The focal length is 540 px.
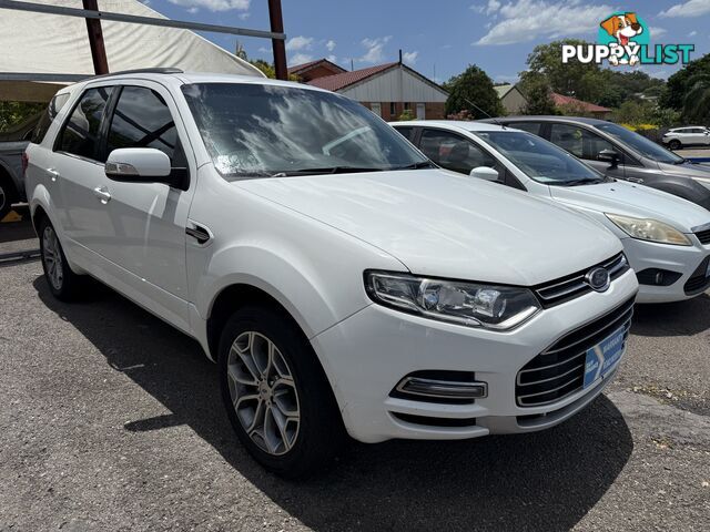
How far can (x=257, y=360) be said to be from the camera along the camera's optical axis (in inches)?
92.9

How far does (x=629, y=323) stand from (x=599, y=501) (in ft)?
2.71

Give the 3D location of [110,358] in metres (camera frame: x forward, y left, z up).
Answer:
(3.62, 1.65, -0.63)

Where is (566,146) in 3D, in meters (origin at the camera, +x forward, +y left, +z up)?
(6.48, -2.55, 1.44)

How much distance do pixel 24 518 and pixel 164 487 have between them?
535 mm

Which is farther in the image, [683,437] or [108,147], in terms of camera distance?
[108,147]

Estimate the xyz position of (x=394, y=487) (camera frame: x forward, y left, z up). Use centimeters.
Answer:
(236, -17, -98)

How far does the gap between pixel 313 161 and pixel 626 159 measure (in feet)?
15.6

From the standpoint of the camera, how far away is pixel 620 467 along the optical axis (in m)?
2.52

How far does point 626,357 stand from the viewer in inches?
148

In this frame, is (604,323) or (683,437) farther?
(683,437)

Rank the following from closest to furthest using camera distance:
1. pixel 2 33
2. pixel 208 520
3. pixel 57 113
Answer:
pixel 208 520 → pixel 57 113 → pixel 2 33

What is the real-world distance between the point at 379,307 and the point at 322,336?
25 cm

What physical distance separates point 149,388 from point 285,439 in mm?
1345

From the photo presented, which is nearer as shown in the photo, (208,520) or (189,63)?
(208,520)

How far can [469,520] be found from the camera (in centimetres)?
216

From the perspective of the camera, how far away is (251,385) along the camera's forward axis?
95.5 inches

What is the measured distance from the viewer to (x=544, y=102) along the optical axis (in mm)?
41031

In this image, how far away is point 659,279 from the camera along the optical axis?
4.23 m

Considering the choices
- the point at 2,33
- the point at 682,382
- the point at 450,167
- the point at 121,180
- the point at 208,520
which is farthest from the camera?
the point at 2,33

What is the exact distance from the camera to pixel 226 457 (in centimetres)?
255

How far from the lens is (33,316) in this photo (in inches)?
174

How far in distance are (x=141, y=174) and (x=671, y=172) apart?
5769mm
